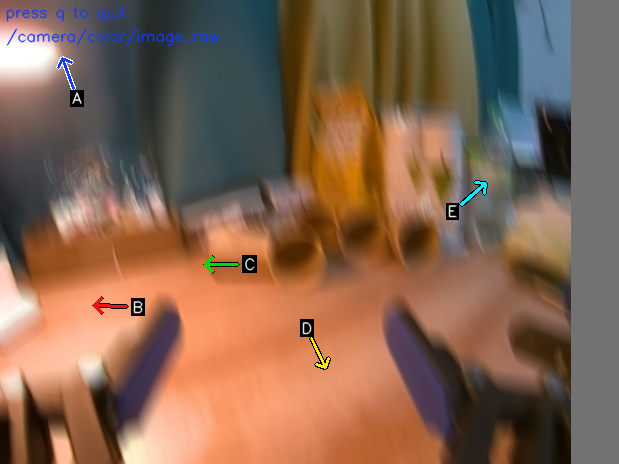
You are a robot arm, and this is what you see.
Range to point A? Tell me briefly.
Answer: It's 13.5 inches away.
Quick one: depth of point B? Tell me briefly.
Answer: Its depth is about 12.6 inches.
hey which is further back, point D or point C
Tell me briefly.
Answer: Point C is further away.
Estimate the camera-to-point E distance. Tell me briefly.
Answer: The camera is 17.4 inches from point E.
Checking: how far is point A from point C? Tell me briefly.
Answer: roughly 16.4 inches
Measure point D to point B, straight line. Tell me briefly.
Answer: Roughly 11.0 inches in a straight line.
